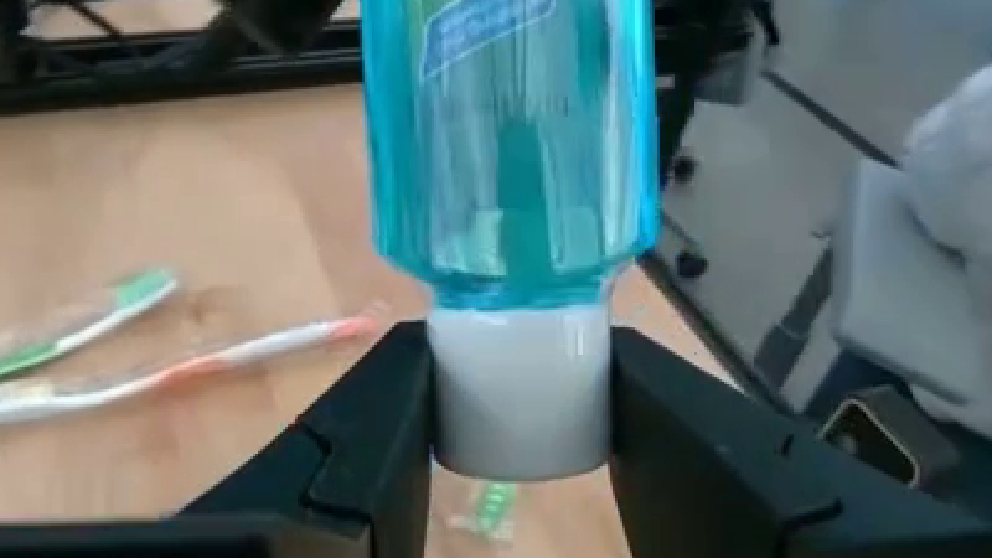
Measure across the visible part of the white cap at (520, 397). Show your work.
Actual size ≈ 2.0 cm
Endpoints: (517, 311), (523, 479)
Apparent size = √((523 - 517)² + (479 - 311)²) = 168 px
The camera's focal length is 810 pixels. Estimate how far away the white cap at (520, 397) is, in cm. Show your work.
Depth = focal length · actual size / apparent size = 810 · 2.0 / 168 = 9.6 cm
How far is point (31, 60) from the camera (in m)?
0.549
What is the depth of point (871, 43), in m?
2.916
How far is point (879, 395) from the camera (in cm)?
35.2
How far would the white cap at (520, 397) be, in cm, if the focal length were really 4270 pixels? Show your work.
Depth = focal length · actual size / apparent size = 4270 · 2.0 / 168 = 50.8 cm
